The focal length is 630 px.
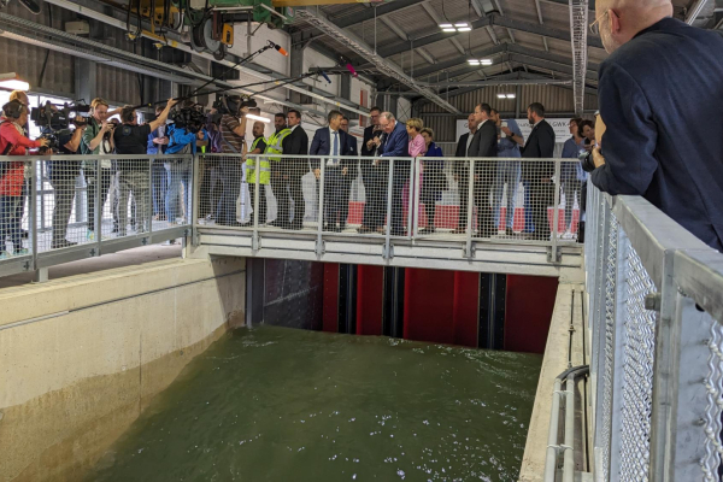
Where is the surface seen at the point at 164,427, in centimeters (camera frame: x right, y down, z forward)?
(-205, 194, 660)

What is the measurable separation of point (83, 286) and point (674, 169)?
19.0ft

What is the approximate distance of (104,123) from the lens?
6.71 meters

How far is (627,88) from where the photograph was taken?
151cm

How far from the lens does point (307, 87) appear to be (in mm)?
14211

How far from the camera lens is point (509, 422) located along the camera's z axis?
666 cm

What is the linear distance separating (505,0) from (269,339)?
8349mm

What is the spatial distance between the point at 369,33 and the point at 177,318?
887 cm

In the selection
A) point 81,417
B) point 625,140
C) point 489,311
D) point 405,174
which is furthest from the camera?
point 489,311

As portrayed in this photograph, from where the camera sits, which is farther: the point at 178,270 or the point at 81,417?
the point at 178,270

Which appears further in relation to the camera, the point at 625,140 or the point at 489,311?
the point at 489,311

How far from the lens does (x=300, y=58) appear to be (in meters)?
14.3

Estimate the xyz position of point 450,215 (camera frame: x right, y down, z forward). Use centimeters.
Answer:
(105, -31, 749)

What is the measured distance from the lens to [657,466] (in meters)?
0.74

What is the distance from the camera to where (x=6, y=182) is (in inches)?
213

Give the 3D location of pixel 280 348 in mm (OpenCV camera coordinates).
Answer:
(-1129, 1497, 8789)

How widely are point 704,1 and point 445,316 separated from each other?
19.3 feet

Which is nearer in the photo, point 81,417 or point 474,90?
point 81,417

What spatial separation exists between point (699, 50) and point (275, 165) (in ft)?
22.0

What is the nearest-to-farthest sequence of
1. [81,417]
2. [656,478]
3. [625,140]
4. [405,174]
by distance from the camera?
[656,478]
[625,140]
[81,417]
[405,174]

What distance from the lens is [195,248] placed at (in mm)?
8555

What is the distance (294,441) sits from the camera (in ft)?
20.4

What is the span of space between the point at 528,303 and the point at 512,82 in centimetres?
918
